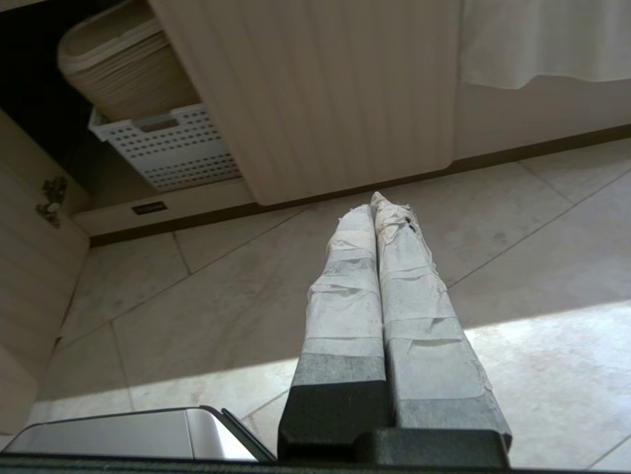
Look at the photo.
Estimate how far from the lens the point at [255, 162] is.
Roughly 0.816 meters from the viewpoint.
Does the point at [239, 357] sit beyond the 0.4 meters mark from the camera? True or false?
True
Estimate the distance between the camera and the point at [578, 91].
The camera is 0.740 meters from the point at [578, 91].
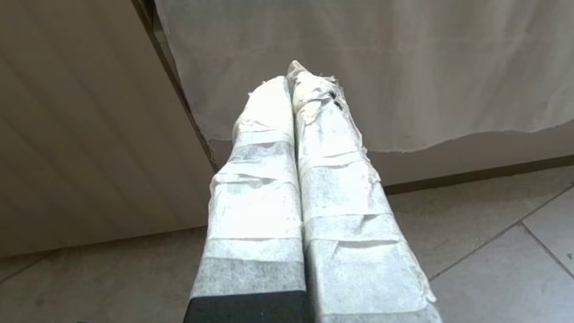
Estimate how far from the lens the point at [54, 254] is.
Roughly 0.801 meters from the viewpoint.
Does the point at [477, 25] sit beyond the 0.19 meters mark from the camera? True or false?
True
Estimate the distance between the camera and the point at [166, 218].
The camera is 0.705 meters from the point at [166, 218].
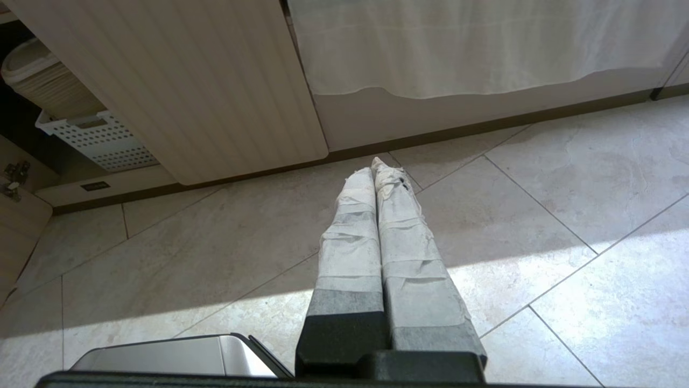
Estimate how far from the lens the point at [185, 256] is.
Roughly 0.870 meters from the viewpoint.
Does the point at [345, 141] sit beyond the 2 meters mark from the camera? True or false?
False
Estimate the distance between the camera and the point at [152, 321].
The camera is 0.785 meters from the point at [152, 321].
